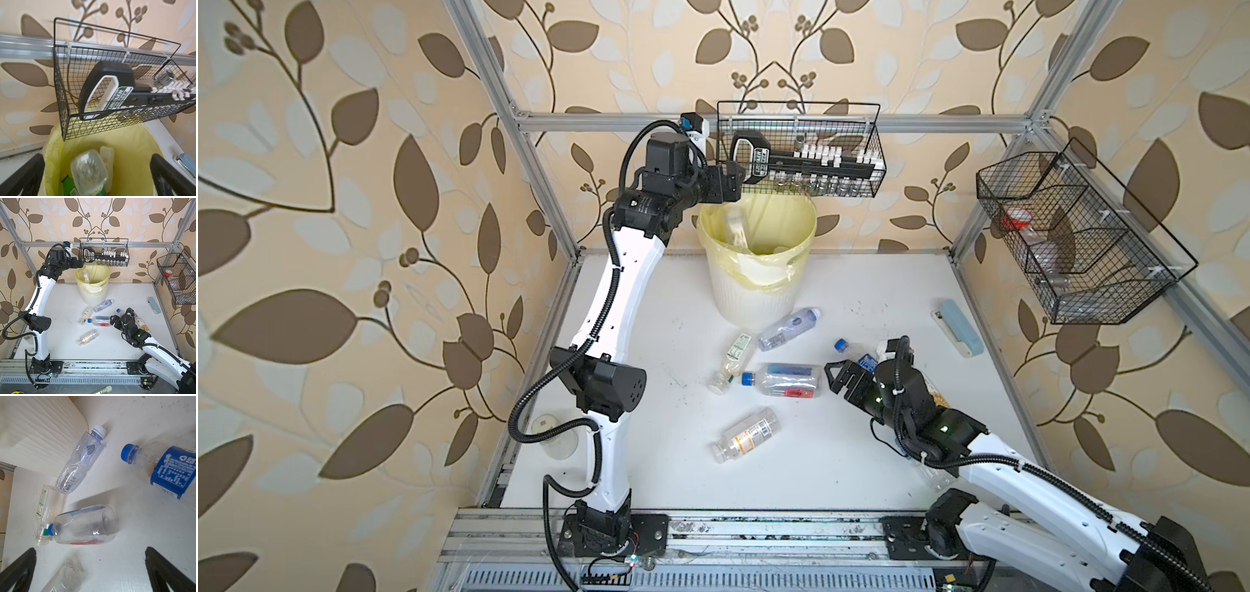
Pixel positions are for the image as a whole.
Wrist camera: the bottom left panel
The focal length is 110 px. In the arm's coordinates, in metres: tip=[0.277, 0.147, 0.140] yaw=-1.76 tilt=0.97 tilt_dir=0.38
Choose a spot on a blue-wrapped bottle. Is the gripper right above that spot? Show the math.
Blue-wrapped bottle: at (181, 472)
Going straight down, the gripper lands at: (137, 542)
Offset right in the image ≈ 0.077 m
Offset up in the image ≈ 0.079 m
Image right, in the arm's axes = (cos(yaw), sin(yaw)) = (cos(-1.76), sin(-1.76)) = (-0.188, -0.982)
Image up, in the arm's axes = (-sin(yaw), cos(yaw)) = (0.982, -0.188)
Move = offset right × image right + offset up × image up = 0.077 × (-0.188, -0.982) + 0.079 × (0.982, -0.188) = (0.063, -0.090) m
Target = tip + move = (0.277, 0.147) + (0.063, -0.090) = (0.340, 0.057) m
Length of the move = √(0.063² + (-0.090)²) = 0.110 m
Lined up (within 0.02 m)? 0.110 ≥ 0.02, so no
